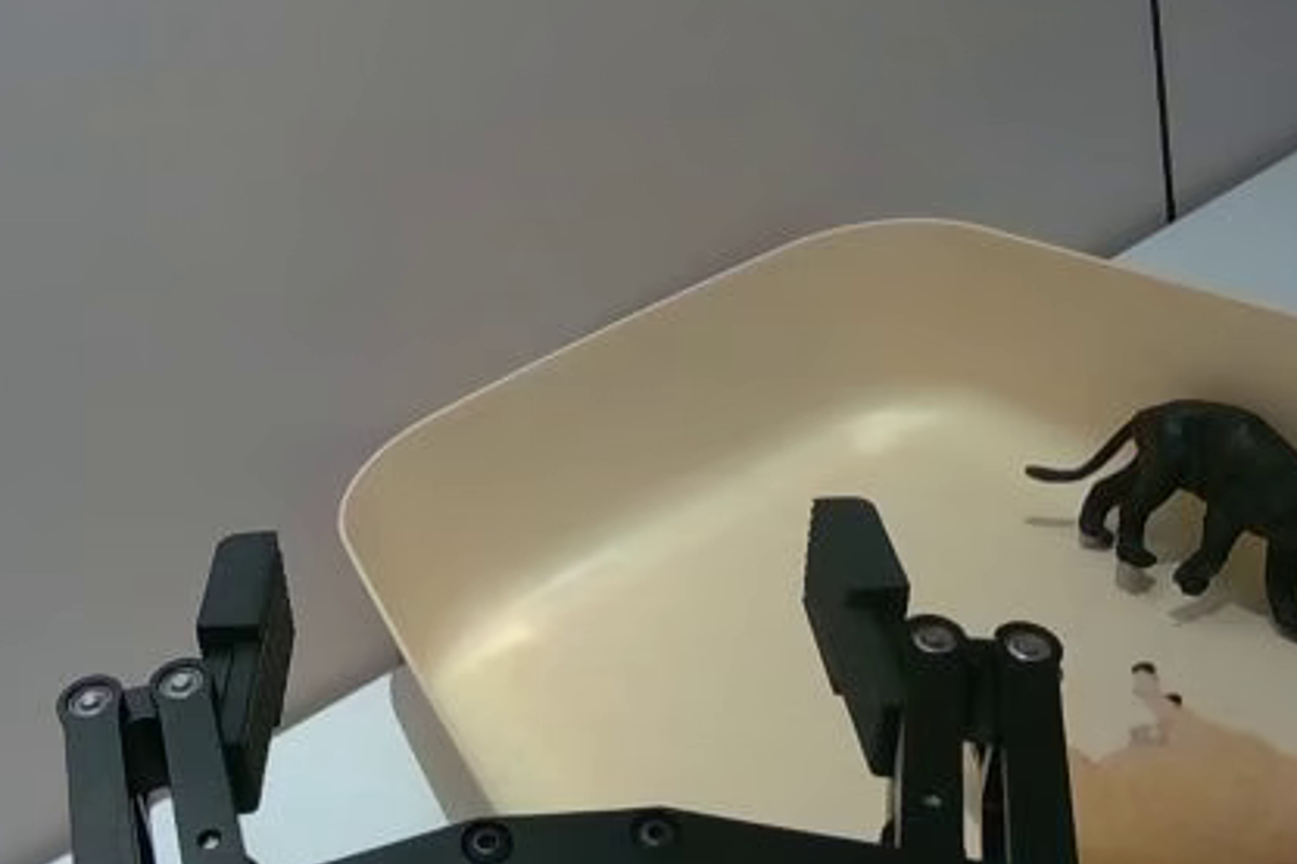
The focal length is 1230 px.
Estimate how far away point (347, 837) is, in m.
0.372
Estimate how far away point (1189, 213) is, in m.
0.562
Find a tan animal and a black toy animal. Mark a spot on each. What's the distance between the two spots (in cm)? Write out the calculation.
Tan animal: at (1201, 806), depth ~ 27.2 cm
Black toy animal: at (1214, 450), depth ~ 34.4 cm
Difference in the image plane ~ 8.4 cm
Depth difference = 34.4 - 27.2 = 7.2 cm
Straight-line distance = sqrt(difference in the image plane**2 + depth difference**2) = sqrt(8.4**2 + 7.2**2) = 11.1 cm
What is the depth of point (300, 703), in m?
0.420
